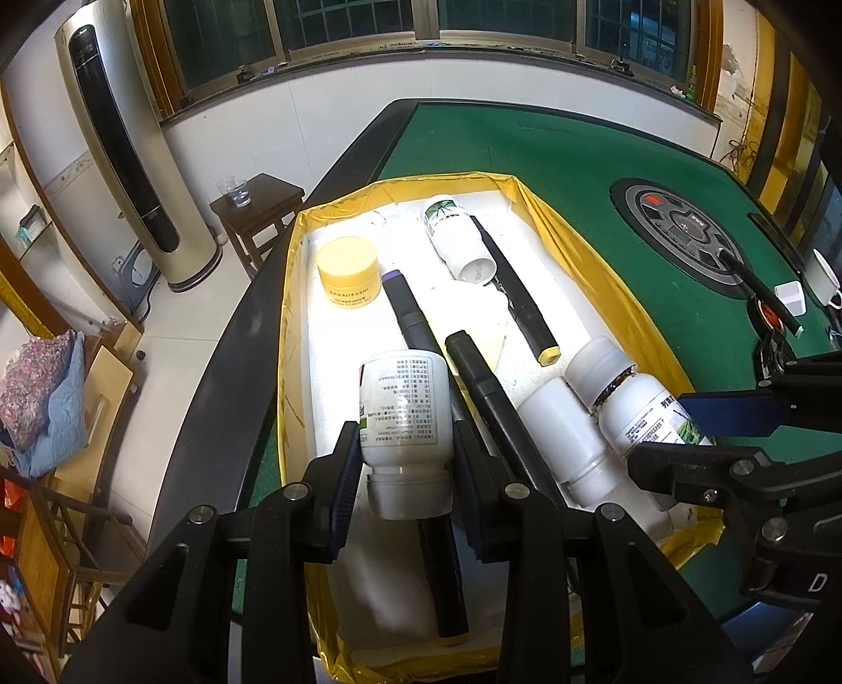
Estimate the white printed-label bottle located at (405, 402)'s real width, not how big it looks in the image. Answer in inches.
1.2
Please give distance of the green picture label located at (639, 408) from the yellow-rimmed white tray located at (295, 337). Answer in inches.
6.3
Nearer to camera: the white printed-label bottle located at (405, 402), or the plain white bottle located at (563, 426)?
white printed-label bottle
